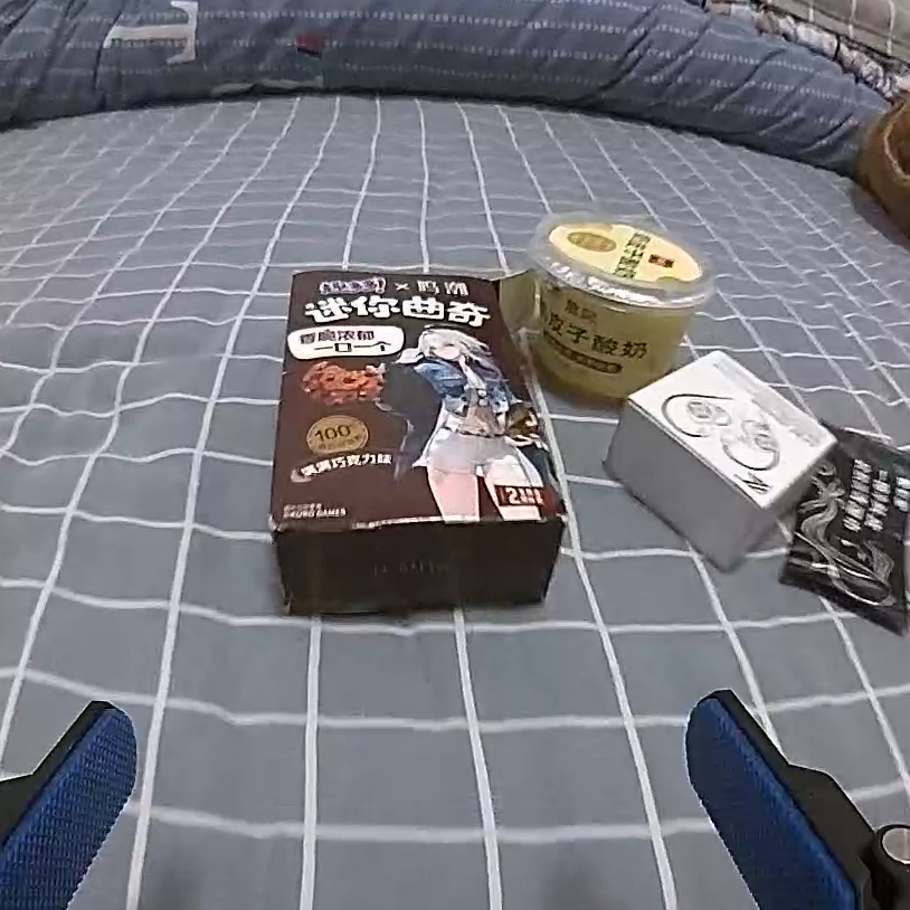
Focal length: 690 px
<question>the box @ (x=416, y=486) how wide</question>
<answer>3.5in or so.</answer>
